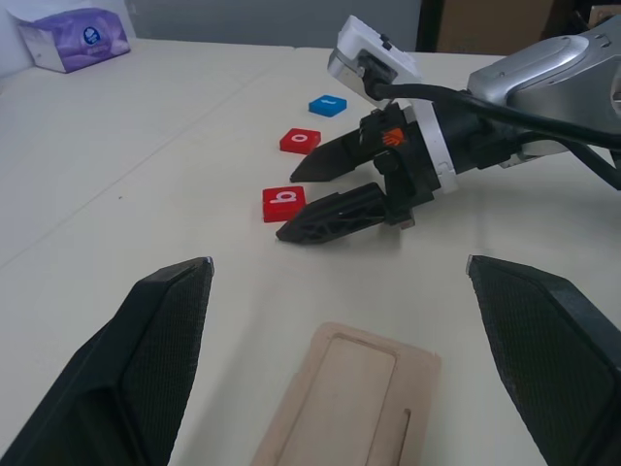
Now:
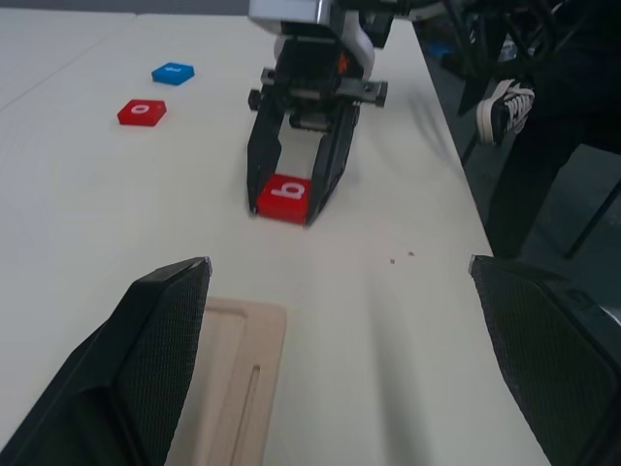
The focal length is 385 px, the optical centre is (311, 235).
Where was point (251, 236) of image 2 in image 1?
[402, 275]
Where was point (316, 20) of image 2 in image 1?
moved
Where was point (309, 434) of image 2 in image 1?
out of view
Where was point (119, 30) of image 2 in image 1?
[279, 61]
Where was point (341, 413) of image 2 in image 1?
out of view
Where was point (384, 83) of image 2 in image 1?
moved
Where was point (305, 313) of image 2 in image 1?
[456, 364]
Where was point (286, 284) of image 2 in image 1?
[437, 331]
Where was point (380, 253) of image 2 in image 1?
hidden
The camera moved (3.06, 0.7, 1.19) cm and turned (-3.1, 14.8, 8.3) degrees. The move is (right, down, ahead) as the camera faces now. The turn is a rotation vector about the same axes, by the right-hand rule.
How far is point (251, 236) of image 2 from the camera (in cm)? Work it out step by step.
Match in image 1: (402, 275)
Lens distortion: small
Corrected for the turn = (402, 275) rotated by (3.1, -14.8, -8.3) degrees = (304, 247)
Disparity in x = 304 - 251 = 53 px
Pixels from centre = 304 - 311 = -7 px
Depth = (focal length × move right - pixels from centre × move ahead) / disparity = (385 × 3.06 - (-7) × 1.19) / 53 = (1178.1 - (-8.33)) / 53 = 1186.43 / 53 = 22.4 cm
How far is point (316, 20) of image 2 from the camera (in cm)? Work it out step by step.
Match in image 1: it moved, so can't triangulate
Depth ≈ 18.3 cm
